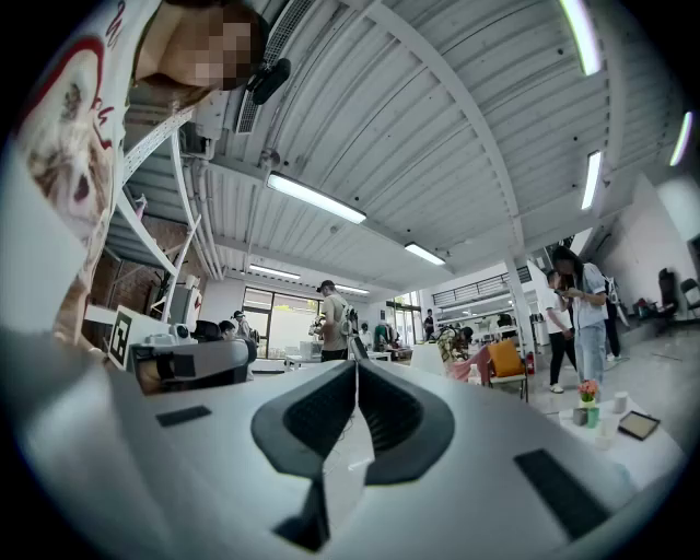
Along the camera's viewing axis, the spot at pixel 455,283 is 290.9 inches out.
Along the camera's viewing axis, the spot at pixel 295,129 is 51.1 inches out.
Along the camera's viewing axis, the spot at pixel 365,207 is 93.3 inches out.
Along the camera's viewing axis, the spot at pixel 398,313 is 241.7 inches out.
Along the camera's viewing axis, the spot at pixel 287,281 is 214.3 inches out.
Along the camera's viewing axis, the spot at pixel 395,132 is 53.2 inches out.
